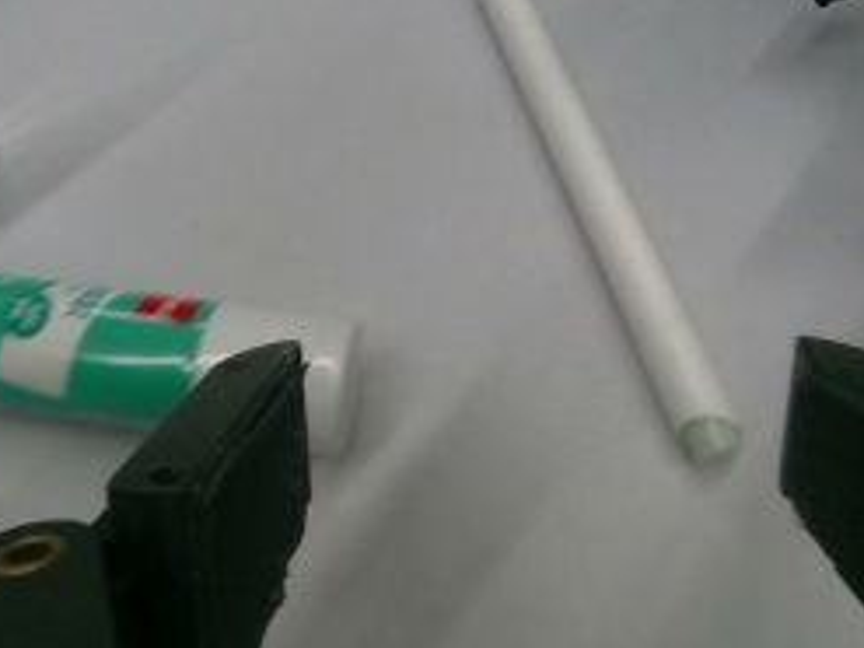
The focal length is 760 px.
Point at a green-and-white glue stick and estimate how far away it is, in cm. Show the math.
Location: (54, 348)
Endpoints: (61, 419), (79, 284)
Apparent size = sqrt((79 - 61)^2 + (419 - 284)^2) = 136 px
True size ≈ 2.4 cm
Distance = focal length * true size / apparent size = 760 * 2.4 / 136 = 13.4 cm
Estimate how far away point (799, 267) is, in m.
0.180
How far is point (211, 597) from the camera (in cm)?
6.9
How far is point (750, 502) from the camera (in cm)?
15.2
